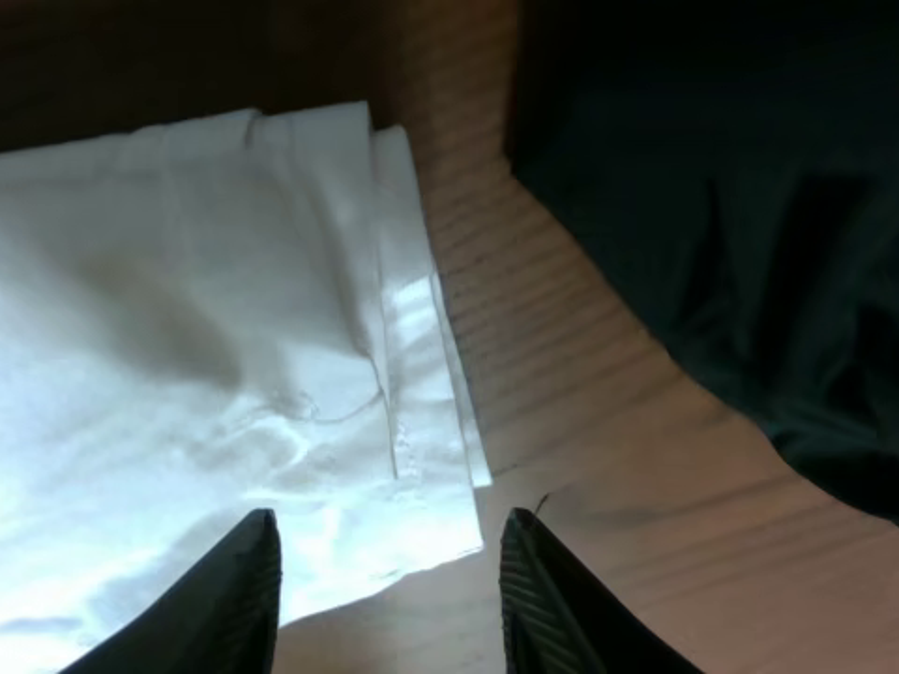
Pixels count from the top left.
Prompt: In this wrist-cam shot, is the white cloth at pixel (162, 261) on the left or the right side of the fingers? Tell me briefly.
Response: To line up with the white cloth at pixel (162, 261), the gripper must shift left.

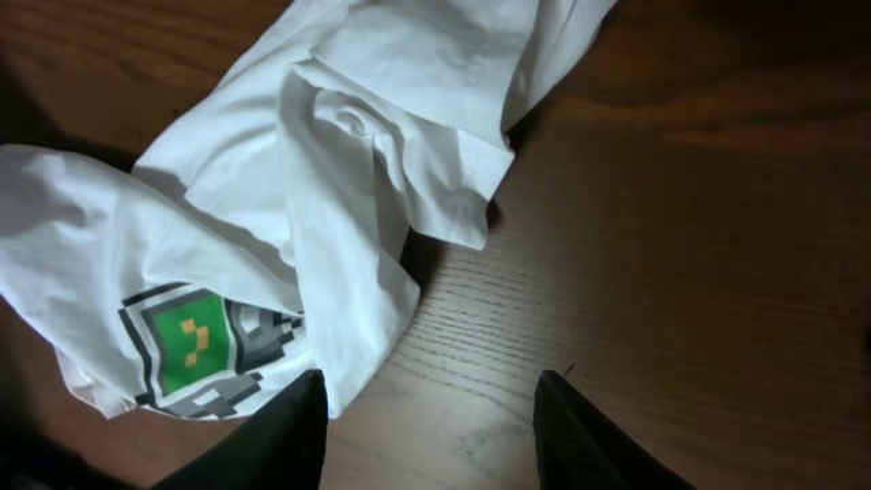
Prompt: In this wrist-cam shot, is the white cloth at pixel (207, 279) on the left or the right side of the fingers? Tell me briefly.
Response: To line up with the white cloth at pixel (207, 279), the gripper must shift left.

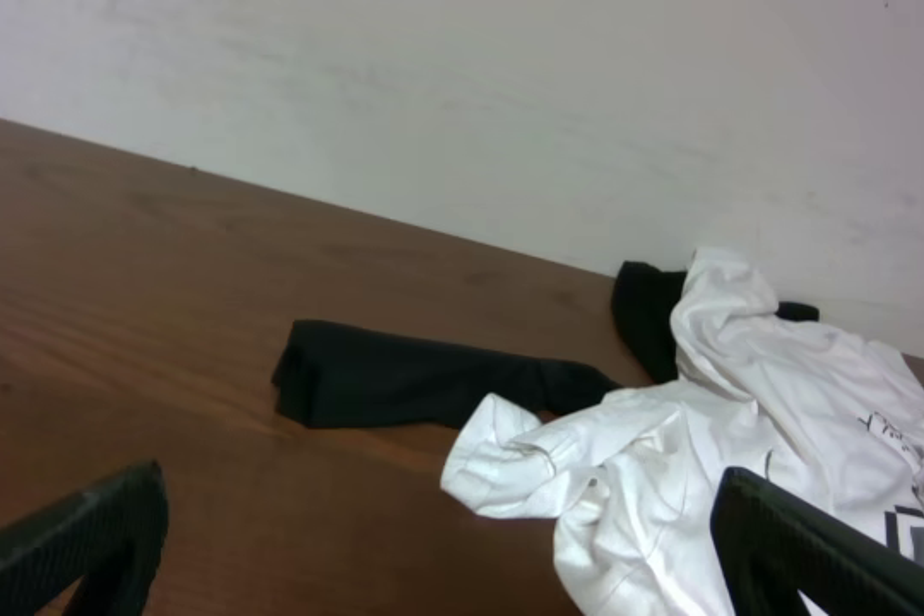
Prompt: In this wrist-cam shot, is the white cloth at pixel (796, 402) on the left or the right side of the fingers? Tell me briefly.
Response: To line up with the white cloth at pixel (796, 402), the gripper must shift right.

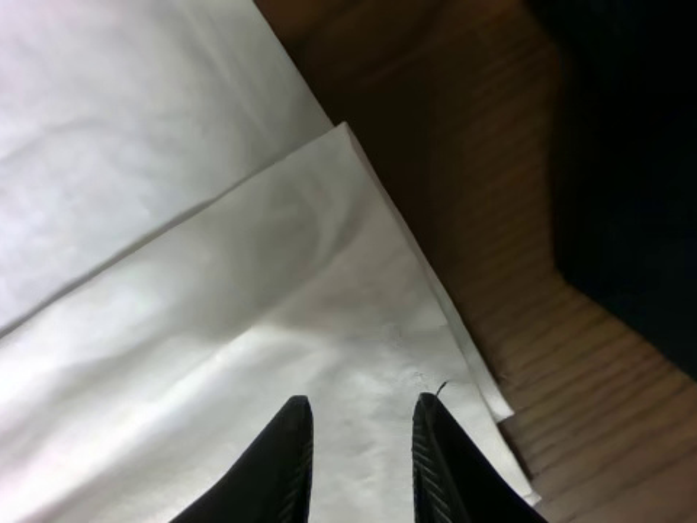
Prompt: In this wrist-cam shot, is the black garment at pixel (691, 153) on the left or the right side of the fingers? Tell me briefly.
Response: To line up with the black garment at pixel (691, 153), the gripper must shift right.

